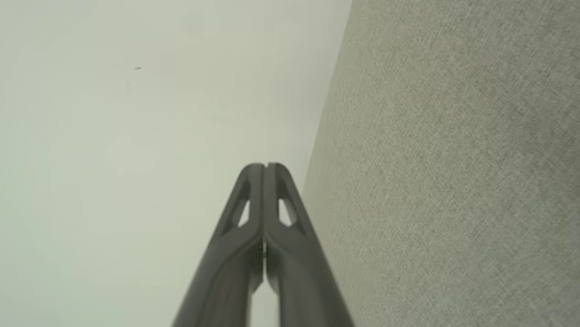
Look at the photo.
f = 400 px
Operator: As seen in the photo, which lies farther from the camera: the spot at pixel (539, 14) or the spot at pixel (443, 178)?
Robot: It's the spot at pixel (443, 178).
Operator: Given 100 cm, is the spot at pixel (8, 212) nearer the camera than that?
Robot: yes
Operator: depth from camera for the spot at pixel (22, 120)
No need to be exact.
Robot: The spot at pixel (22, 120) sits about 53 cm away.
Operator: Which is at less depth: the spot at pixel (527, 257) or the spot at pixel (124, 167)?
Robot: It looks like the spot at pixel (527, 257) is nearer.
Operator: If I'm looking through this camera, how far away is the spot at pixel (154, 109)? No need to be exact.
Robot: 56 cm from the camera.
